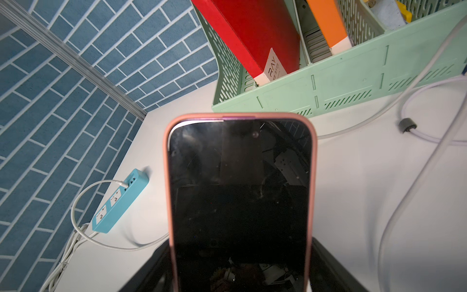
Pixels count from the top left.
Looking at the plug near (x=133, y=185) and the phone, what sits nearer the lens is the phone.
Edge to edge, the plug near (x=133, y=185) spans fifty-two millimetres.
